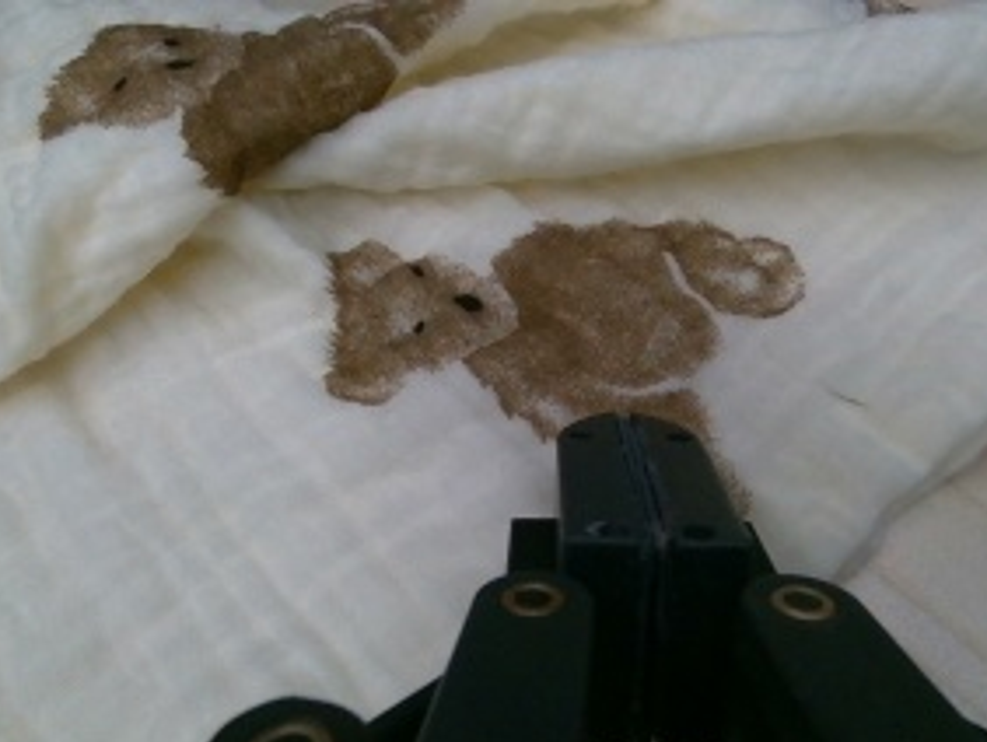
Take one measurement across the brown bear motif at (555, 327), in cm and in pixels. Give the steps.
Physical size: about 6.4 cm
Edges: (338, 323), (716, 331)
Size in pixels = sqrt((716 - 338)^2 + (331 - 323)^2) = 378 px
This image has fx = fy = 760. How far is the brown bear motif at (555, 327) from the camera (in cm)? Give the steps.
Depth = focal length * physical size / size in pixels = 760 * 6.4 / 378 = 12.9 cm
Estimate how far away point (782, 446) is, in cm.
11.8
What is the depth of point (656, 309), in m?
0.13
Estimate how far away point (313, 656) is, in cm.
10.7
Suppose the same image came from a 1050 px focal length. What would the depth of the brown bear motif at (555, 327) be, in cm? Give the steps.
Depth = focal length * physical size / size in pixels = 1050 * 6.4 / 378 = 17.8 cm
